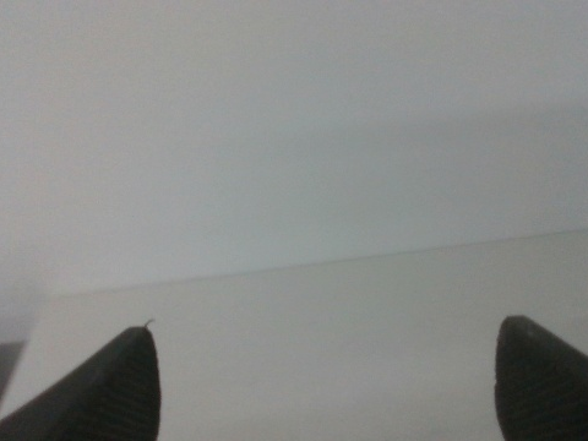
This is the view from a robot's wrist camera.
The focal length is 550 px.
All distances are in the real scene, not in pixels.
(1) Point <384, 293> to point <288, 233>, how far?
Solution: The distance is about 13.8 centimetres.
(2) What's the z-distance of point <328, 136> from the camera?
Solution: Somewhere near 62.7 centimetres.
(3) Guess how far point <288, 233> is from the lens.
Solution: About 67.4 centimetres.
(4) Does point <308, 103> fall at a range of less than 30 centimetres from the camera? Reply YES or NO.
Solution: NO
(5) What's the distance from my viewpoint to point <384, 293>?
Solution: Depth: 61.9 centimetres.
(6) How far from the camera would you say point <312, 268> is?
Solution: I'd estimate 67.7 centimetres.
